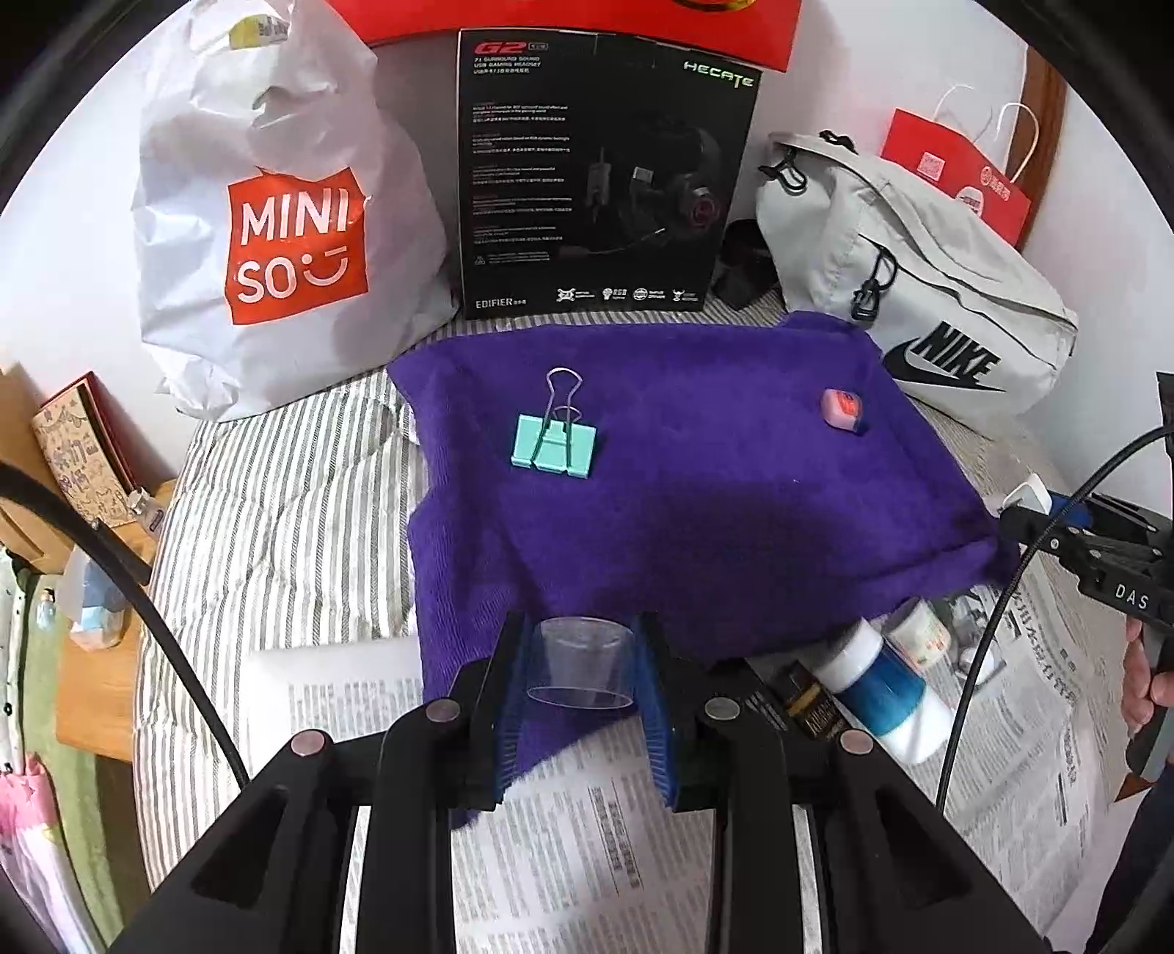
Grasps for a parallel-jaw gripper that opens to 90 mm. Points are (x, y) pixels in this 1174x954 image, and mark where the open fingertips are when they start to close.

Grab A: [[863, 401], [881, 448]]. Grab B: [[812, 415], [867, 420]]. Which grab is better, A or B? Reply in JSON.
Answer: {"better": "B", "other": "misses"}

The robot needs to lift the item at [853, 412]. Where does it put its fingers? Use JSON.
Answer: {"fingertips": [[809, 407], [865, 424]]}

